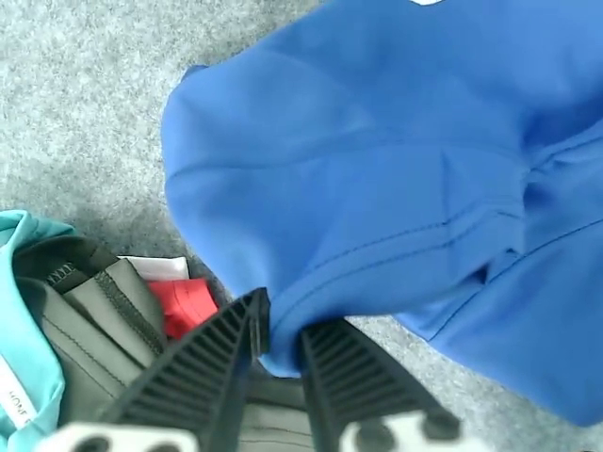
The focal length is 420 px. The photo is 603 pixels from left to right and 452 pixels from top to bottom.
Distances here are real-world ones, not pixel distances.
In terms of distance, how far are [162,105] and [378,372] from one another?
197 mm

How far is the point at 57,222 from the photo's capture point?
0.242 m

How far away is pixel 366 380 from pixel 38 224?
0.207 meters

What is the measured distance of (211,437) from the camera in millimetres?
75

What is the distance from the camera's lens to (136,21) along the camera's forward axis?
22.8 cm

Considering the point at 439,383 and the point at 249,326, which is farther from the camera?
the point at 439,383

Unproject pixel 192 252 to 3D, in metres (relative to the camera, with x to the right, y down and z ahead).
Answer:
(-0.062, 0.015, 0.247)

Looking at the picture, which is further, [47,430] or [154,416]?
[47,430]

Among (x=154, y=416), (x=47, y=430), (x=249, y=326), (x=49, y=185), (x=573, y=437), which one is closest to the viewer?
(x=154, y=416)

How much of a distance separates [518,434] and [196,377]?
0.717 ft

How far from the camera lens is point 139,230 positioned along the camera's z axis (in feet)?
0.819

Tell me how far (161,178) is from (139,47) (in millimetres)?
71

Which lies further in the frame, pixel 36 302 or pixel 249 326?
pixel 36 302

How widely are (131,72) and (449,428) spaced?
0.232 meters

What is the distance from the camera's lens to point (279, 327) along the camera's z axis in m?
0.113

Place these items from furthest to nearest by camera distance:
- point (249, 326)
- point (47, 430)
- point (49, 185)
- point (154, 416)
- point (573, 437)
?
point (49, 185)
point (573, 437)
point (47, 430)
point (249, 326)
point (154, 416)

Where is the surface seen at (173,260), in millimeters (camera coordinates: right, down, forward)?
(-72, 19, 242)

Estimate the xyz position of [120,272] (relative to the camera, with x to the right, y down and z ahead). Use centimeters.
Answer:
(-8.7, 2.2, 20.7)

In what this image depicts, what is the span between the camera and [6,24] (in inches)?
9.50

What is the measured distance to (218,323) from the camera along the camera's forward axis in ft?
0.360

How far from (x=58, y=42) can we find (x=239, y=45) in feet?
0.345

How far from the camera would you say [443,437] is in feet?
0.239

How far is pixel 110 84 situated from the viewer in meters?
0.238
